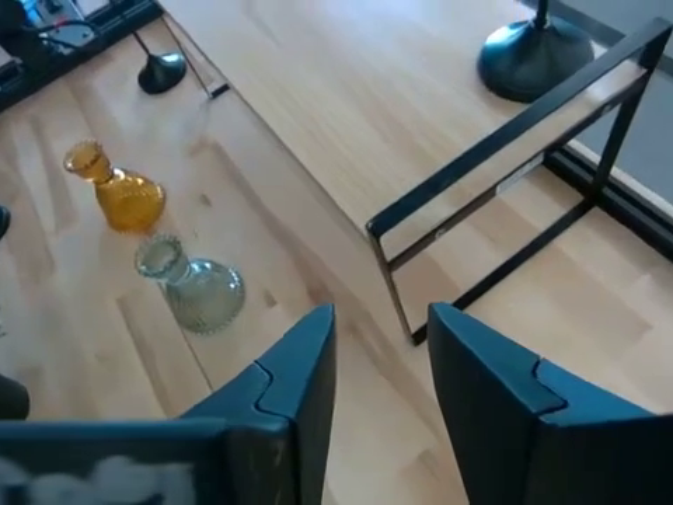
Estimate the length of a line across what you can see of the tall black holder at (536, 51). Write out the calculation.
True size ≈ 6.1 cm
Edges: (487, 85), (572, 25)
Apparent size = √((572 - 487)² + (85 - 25)²) = 104 px
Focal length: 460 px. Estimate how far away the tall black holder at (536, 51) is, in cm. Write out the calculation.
Depth = focal length · true size / apparent size = 460 · 6.1 / 104 = 27.0 cm
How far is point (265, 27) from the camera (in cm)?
36.8
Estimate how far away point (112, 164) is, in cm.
54.7
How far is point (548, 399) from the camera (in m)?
0.063
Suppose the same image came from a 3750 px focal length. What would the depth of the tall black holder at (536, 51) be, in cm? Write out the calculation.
Depth = focal length · true size / apparent size = 3750 · 6.1 / 104 = 220.0 cm
